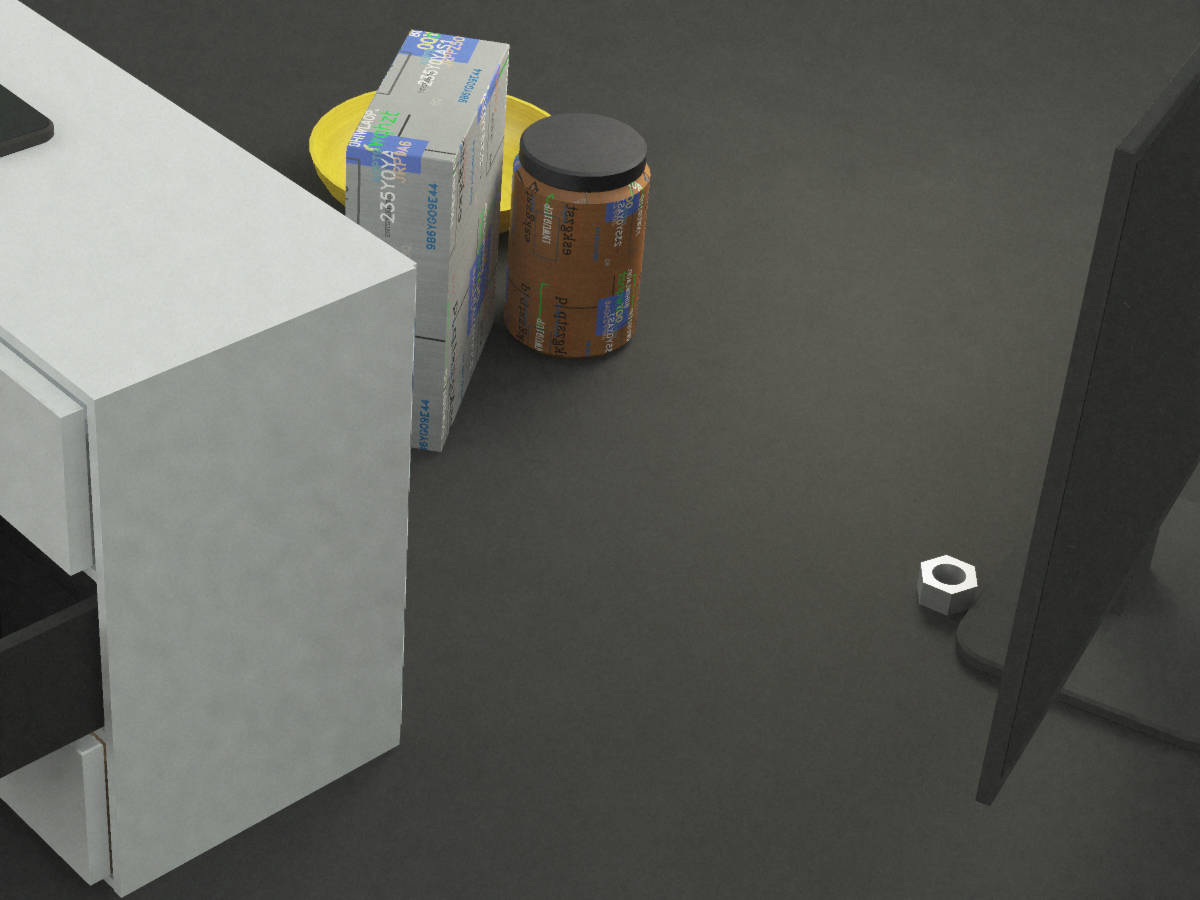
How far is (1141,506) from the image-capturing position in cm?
137.0

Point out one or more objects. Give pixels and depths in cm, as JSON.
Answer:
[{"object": "box", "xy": [437, 204], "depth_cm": 150.0}, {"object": "jar", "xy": [576, 235], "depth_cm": 163.7}]

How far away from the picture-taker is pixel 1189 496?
5.326 feet

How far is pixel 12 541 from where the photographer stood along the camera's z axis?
1.326m

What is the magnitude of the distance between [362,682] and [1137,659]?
456mm

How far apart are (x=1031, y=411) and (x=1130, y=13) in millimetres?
640

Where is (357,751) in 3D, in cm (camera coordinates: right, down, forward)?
(-12.9, 16.1, 135.9)

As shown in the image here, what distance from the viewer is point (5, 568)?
51.61 inches

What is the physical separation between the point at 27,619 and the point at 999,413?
2.271 feet

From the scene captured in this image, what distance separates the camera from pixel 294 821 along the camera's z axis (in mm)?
1330

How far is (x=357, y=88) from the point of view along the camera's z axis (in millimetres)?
1987

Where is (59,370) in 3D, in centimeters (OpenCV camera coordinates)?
(-23.7, -3.5, 111.8)

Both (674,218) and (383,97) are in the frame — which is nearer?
(383,97)

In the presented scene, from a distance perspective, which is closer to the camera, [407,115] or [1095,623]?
[1095,623]

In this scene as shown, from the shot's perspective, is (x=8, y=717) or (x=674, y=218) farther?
(x=674, y=218)

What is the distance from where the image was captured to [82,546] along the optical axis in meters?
1.153

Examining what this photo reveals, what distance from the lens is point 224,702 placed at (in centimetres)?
126.1

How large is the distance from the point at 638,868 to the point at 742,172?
29.23 inches
